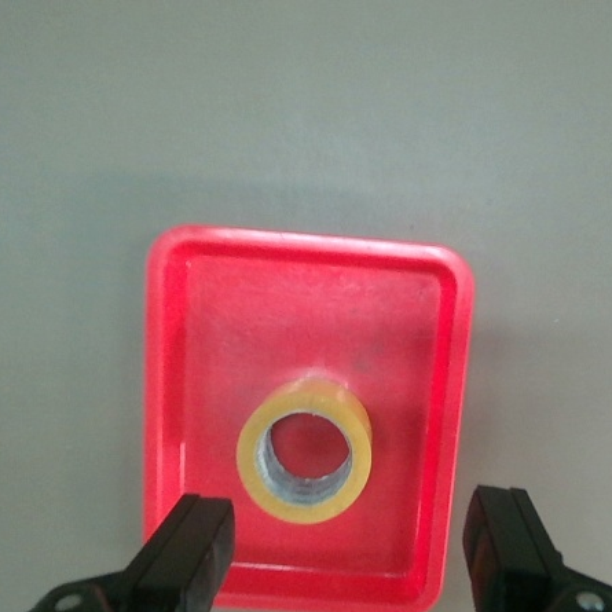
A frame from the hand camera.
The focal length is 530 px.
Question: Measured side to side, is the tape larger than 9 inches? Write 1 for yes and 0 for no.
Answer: 0

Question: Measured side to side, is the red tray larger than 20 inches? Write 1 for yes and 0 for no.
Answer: 0

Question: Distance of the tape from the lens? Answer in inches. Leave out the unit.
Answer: 17.5

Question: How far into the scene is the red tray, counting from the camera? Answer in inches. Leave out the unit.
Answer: 18.4

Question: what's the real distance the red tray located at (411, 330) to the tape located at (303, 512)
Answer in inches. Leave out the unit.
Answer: 7.0

